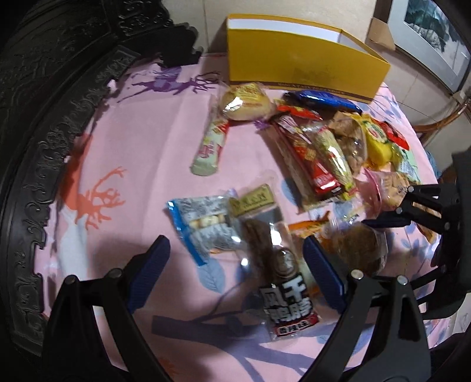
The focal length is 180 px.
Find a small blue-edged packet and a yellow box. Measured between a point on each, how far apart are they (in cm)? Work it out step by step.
Small blue-edged packet: pixel (202, 222), depth ~ 16.6 cm
Yellow box: pixel (278, 52), depth ~ 22.6 cm
Offset in the image plane ~ 27.0 cm
Depth offset = 22.6 - 16.6 = 6.0 cm
Total distance = sqrt(offset in the image plane**2 + depth offset**2) = sqrt(27.0**2 + 6.0**2) = 27.7 cm
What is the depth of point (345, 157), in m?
0.192
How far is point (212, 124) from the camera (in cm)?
23.6
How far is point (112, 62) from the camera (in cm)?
25.0
